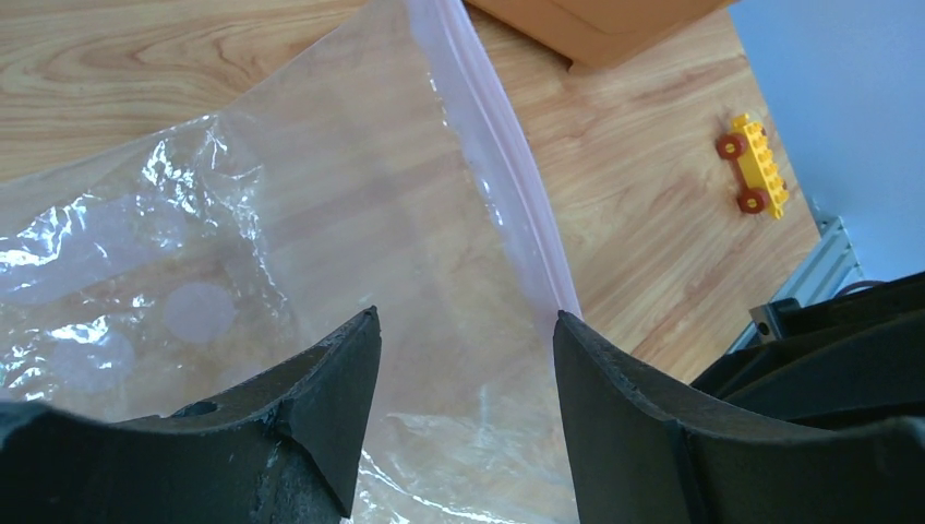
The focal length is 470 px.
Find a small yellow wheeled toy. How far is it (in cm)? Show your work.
Location: (754, 164)
Endpoints: (733, 120), (770, 215)
Size in pixels = sqrt((770 - 733)^2 + (215 - 120)^2) = 102 px
Physical size ≈ 11.2 cm
Depth = focal length * physical size / size in pixels = 470 * 11.2 / 102 = 51.6 cm
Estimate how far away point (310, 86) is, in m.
0.280
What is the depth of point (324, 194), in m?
0.275
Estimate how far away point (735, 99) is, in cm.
55.1
